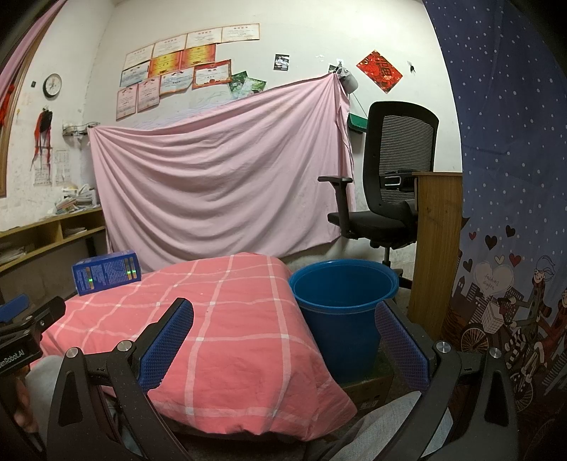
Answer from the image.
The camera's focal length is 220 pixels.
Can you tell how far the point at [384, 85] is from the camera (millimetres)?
1216
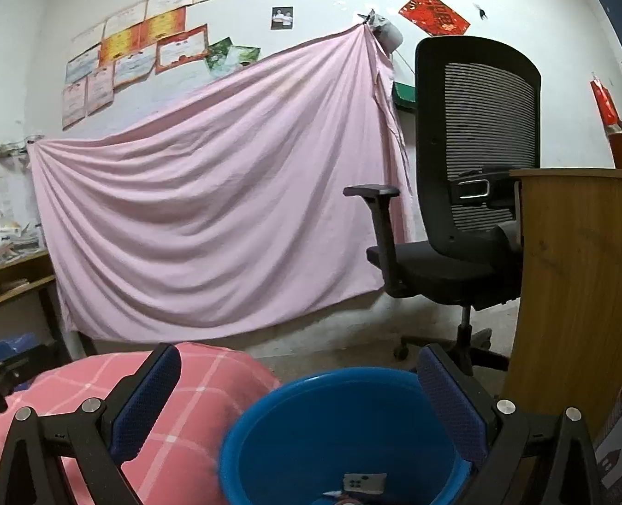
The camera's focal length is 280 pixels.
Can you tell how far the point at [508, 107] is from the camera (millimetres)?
458
